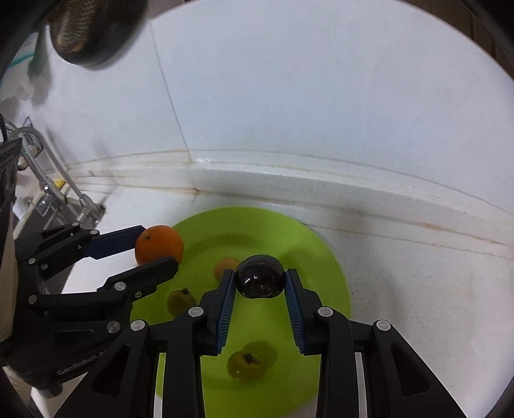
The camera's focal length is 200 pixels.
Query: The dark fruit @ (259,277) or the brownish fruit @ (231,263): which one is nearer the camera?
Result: The dark fruit
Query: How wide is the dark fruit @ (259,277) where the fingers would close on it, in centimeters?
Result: Roughly 3.0 cm
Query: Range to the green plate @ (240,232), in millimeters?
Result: Roughly 211 mm
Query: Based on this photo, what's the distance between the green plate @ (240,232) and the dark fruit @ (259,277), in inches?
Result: Roughly 4.0 in
